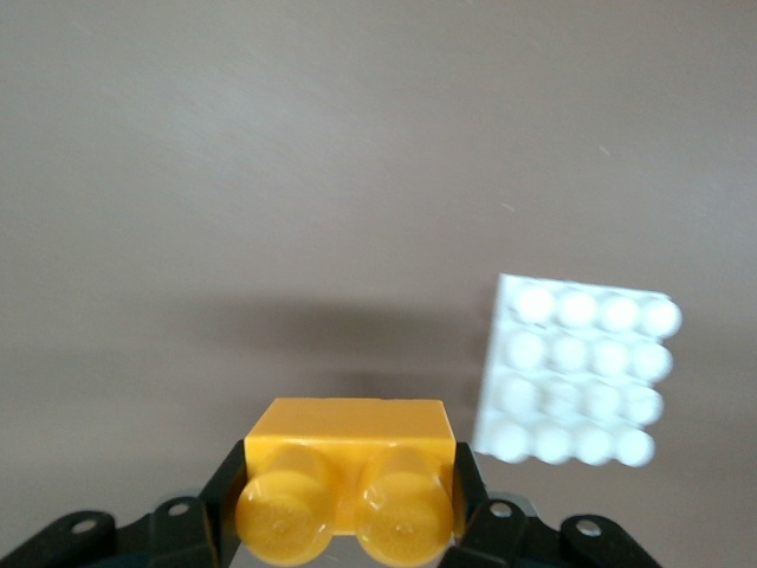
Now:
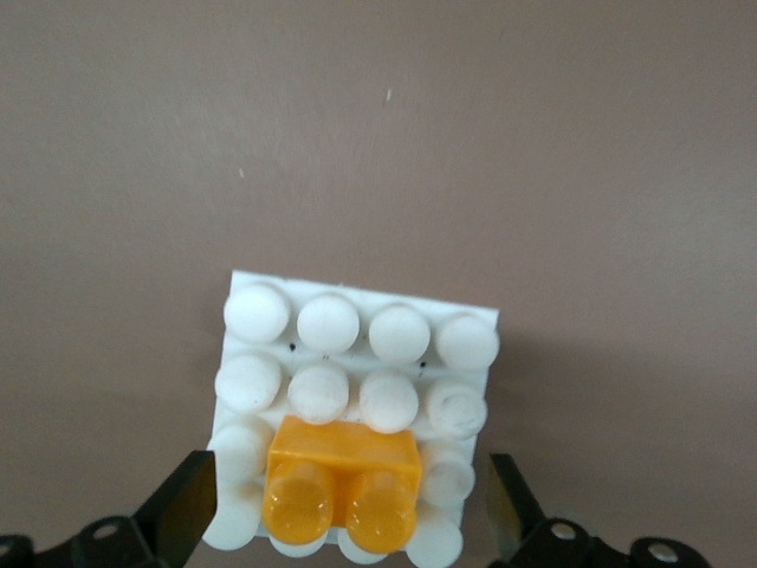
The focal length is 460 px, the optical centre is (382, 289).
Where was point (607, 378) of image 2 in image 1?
[725, 336]
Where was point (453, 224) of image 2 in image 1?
[637, 238]
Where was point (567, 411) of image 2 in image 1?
[700, 359]
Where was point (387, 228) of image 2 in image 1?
[597, 243]
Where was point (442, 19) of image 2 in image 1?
[637, 99]
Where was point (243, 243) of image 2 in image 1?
[505, 256]
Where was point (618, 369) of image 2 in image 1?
[732, 330]
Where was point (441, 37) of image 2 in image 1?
[636, 111]
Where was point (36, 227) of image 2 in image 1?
[368, 251]
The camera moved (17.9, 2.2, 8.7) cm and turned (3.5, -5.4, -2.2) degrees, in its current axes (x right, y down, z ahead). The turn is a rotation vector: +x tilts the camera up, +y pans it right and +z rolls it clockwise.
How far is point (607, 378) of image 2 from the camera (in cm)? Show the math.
Match in image 1: (725, 336)
Lens distortion: small
Without the rotation = (725, 336) rotated by (-3.5, 5.4, 2.2) degrees = (799, 385)
Disparity in x = 799 - 607 = 192 px
Pixels from centre = 799 - 382 = 417 px
Depth = (focal length * move right - pixels from centre * move ahead) / disparity = (460 * 17.9 - 417 * 8.7) / 192 = (8234 - 3627.9) / 192 = 4606.1 / 192 = 24.0 cm
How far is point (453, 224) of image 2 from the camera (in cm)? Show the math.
Match in image 1: (637, 238)
Lens distortion: small
Without the rotation = (637, 238) rotated by (-3.5, 5.4, 2.2) degrees = (697, 275)
Disparity in x = 697 - 453 = 244 px
Pixels from centre = 697 - 382 = 315 px
Depth = (focal length * move right - pixels from centre * move ahead) / disparity = (460 * 17.9 - 315 * 8.7) / 244 = (8234 - 2740.5) / 244 = 5493.5 / 244 = 22.5 cm
